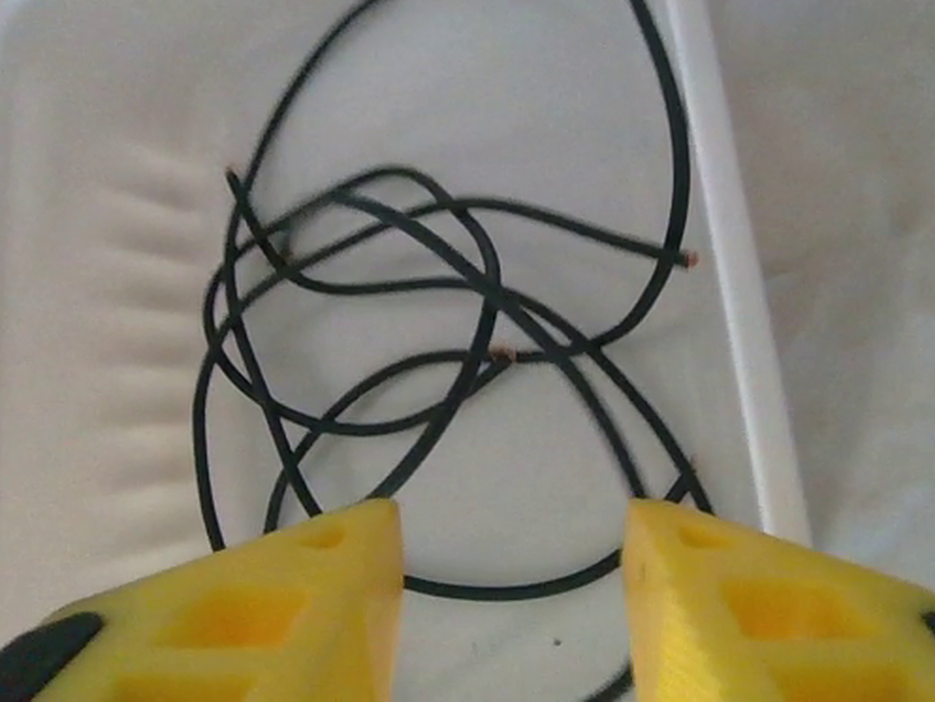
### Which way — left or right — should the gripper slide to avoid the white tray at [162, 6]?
right

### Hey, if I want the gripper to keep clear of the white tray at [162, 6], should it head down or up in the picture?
down

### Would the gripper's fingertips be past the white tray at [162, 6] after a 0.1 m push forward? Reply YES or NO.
NO

